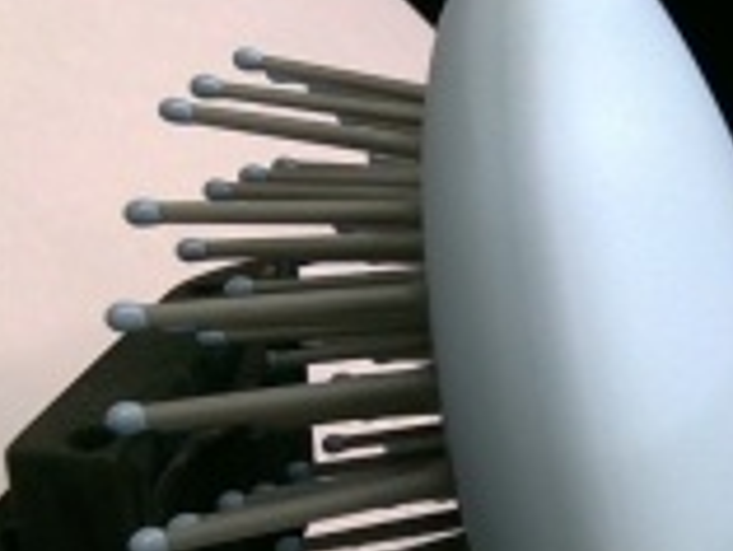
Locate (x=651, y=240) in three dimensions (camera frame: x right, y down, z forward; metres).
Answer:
(0.024, -0.003, 0.082)

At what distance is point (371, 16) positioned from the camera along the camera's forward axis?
1.850ft

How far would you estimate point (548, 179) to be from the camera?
0.268 feet

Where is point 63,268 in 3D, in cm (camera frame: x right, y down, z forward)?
(-9.5, -0.2, 35.8)

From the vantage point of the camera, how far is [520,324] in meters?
0.080

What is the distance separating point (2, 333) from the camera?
330mm

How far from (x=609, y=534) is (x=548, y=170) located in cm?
3.0

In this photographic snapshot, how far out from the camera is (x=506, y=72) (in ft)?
0.258

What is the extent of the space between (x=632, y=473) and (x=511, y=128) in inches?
1.16

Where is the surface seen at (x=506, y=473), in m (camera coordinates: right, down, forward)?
(0.011, 0.016, 0.080)

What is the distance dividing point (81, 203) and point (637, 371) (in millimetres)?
325

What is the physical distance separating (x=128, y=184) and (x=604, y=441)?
0.337 metres

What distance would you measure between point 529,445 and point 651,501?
0.010 m

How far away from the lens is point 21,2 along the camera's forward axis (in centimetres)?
43.6

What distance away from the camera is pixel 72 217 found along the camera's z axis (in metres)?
0.373

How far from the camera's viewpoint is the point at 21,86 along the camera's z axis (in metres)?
0.404

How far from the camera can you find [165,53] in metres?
0.458
